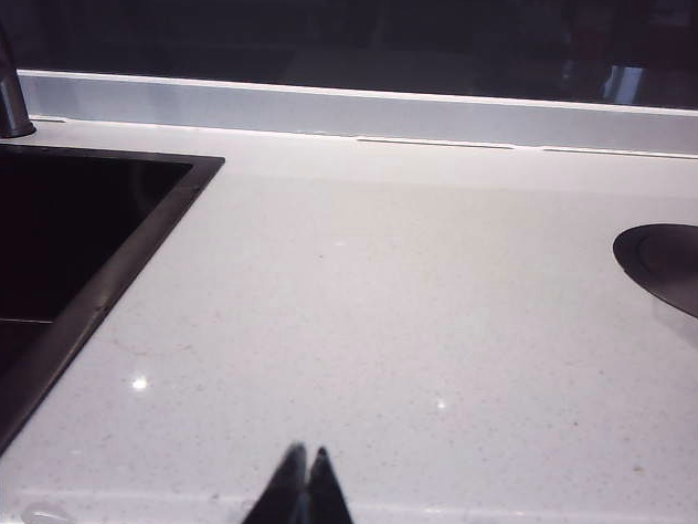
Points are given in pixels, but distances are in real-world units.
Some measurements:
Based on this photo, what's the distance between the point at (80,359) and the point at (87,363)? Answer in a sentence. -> The vector from the point at (80,359) to the point at (87,363) has a length of 6 mm.
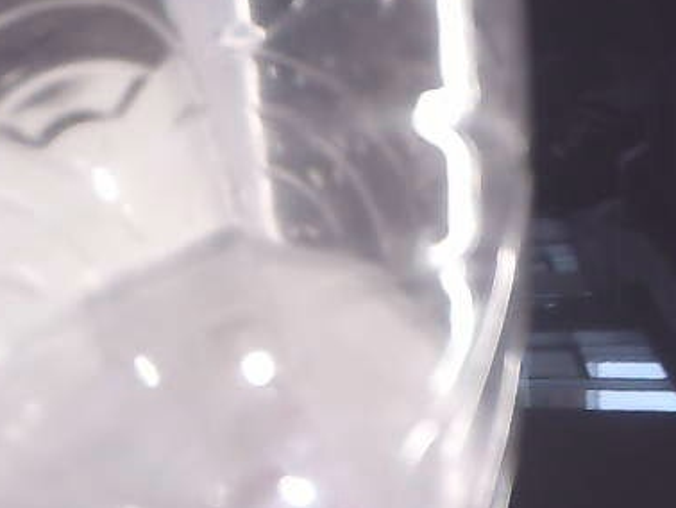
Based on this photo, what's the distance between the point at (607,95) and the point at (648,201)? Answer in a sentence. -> The vector from the point at (607,95) to the point at (648,201) has a length of 68 mm.
